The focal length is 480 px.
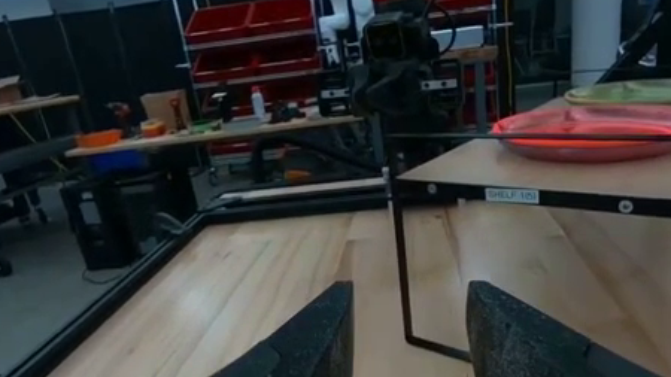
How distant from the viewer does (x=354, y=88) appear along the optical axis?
55.4cm

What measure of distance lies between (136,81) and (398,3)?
15.084 feet

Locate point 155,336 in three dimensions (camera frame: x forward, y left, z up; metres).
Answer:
(0.485, 0.178, -0.147)

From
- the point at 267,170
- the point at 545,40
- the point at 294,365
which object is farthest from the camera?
the point at 545,40

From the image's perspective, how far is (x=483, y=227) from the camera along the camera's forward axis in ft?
1.40

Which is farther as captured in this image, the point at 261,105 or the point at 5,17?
the point at 5,17

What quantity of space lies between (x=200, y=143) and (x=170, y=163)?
327mm

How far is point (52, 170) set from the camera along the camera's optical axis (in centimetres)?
388.4

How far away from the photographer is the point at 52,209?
447.6 centimetres

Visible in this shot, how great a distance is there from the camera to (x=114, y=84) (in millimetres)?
4747

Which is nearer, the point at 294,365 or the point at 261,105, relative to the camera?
the point at 294,365

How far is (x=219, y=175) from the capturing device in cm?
424.1

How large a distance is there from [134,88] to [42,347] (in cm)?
467.3

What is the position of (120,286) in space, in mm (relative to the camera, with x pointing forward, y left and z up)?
(586, 254, -118)

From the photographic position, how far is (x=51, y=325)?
2470mm

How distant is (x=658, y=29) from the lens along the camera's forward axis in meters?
0.63

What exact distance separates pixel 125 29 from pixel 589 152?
5.04 metres

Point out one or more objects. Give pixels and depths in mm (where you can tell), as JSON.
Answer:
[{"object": "shelf", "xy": [549, 175], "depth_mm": 323}, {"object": "red plate", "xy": [598, 127]}, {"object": "green plate", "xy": [647, 93]}]
